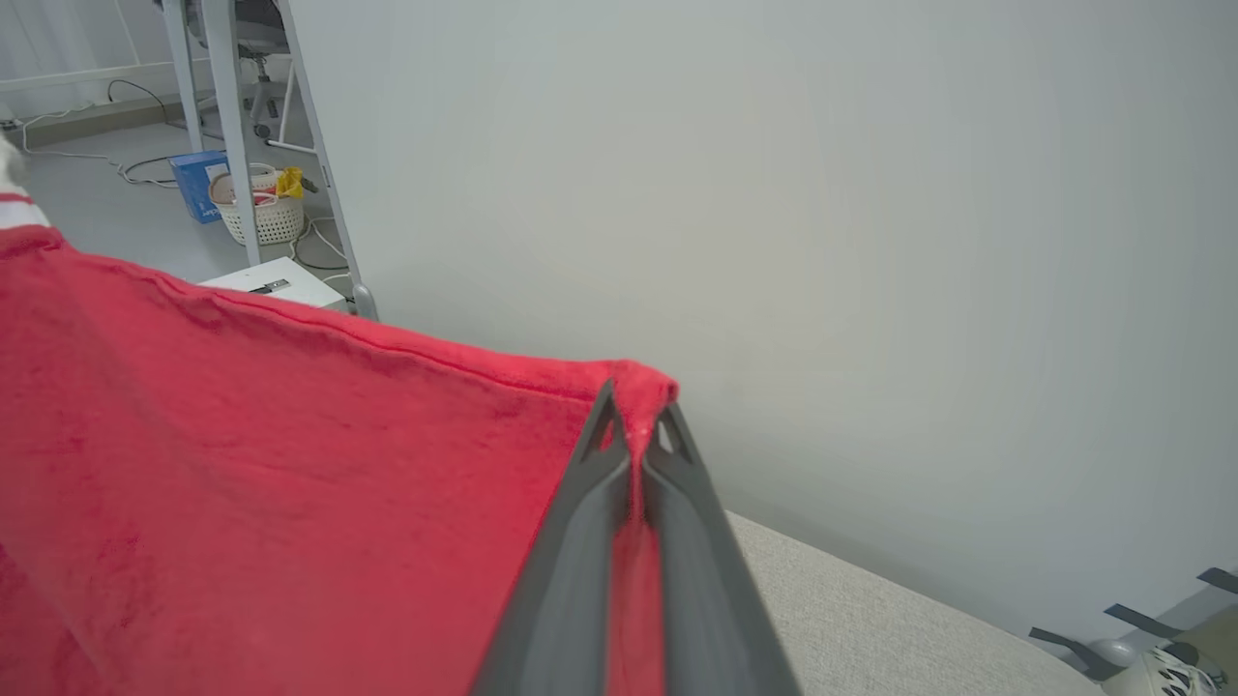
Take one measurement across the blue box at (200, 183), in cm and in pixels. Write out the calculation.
Real size ≈ 22.2 cm
Edges: (196, 153), (207, 222)
Size in the image = √((207 - 196)² + (222 - 153)²) = 70 px
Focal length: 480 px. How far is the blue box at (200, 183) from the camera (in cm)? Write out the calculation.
Distance = focal length × real size / size in the image = 480 × 22.2 / 70 = 152.2 cm
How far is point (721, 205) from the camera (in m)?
0.46
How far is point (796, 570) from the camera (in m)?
0.40
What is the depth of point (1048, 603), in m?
0.49
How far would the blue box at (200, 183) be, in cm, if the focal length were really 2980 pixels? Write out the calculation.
Distance = focal length × real size / size in the image = 2980 × 22.2 / 70 = 945.1 cm
